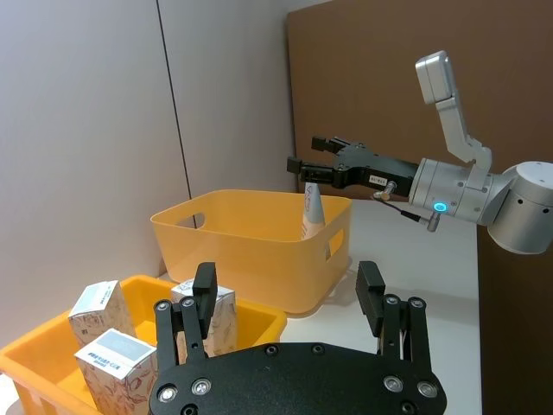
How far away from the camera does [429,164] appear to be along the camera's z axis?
376 mm

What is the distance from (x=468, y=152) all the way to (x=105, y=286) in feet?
1.348

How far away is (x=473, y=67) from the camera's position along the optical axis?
70.2 centimetres

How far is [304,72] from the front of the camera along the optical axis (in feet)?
3.025

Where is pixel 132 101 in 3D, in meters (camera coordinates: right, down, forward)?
(-0.229, -0.172, 0.540)

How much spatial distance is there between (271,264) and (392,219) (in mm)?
432

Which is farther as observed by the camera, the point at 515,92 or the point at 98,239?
the point at 515,92

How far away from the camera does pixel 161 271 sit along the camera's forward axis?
2.042ft

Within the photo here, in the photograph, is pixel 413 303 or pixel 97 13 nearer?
pixel 413 303

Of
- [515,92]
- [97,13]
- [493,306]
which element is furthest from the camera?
[493,306]

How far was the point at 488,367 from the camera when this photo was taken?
84.1 cm

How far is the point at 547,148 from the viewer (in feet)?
2.218

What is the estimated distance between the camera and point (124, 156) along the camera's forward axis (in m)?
0.536

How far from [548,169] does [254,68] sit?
0.663 m

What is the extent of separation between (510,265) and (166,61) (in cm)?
82.2

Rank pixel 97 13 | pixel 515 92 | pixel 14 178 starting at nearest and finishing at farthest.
pixel 14 178 < pixel 97 13 < pixel 515 92

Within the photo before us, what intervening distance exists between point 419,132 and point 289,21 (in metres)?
0.451

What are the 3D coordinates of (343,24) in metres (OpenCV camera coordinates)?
(0.165, -0.448, 0.821)

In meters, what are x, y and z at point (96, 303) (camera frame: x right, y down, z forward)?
(-0.182, 0.096, 0.342)

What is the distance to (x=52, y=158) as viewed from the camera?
440 millimetres

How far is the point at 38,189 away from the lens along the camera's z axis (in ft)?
1.404

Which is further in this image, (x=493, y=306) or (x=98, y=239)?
(x=493, y=306)

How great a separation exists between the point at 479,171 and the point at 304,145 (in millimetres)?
682
